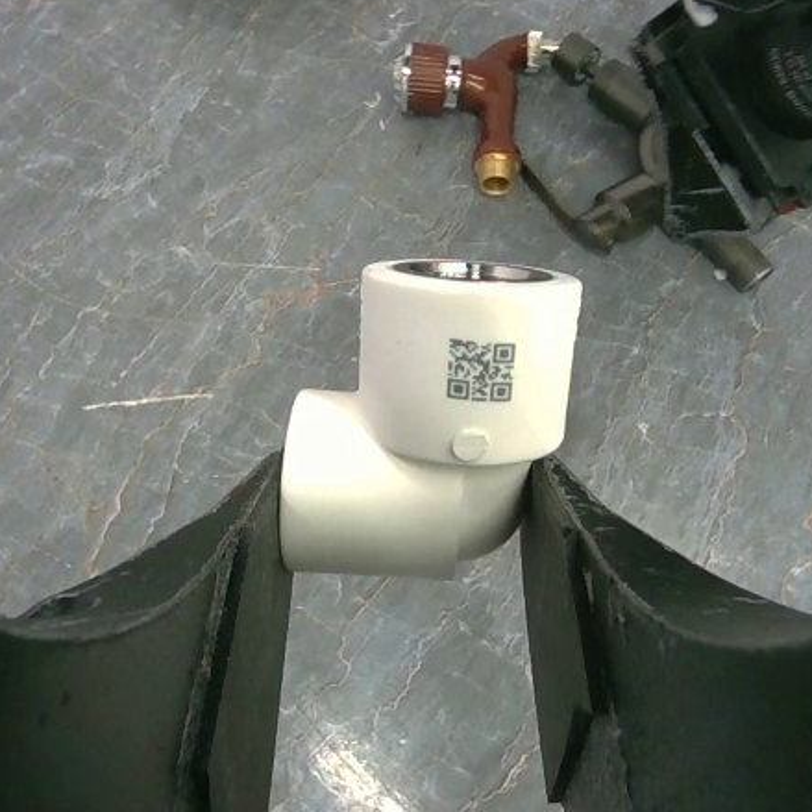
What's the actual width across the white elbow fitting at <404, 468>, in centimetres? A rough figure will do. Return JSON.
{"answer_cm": 5}
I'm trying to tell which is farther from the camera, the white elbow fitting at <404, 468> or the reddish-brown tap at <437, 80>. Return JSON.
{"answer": "reddish-brown tap"}
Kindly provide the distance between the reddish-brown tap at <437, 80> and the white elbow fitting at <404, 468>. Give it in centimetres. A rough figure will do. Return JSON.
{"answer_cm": 34}
